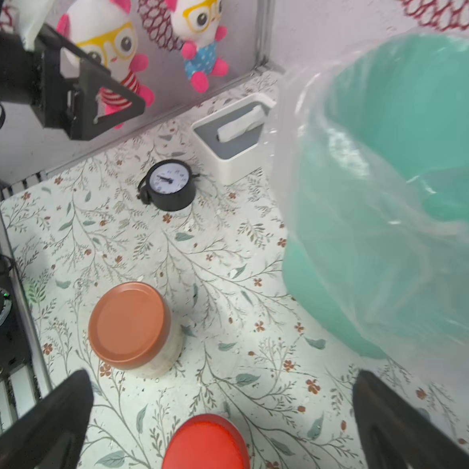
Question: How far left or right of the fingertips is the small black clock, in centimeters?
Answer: left 10.5cm

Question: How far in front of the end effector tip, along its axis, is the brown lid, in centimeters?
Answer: 14.7cm

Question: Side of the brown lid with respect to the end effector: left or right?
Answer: left

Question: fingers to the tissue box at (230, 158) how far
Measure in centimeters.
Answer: 42.0cm

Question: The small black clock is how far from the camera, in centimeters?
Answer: 47.7cm

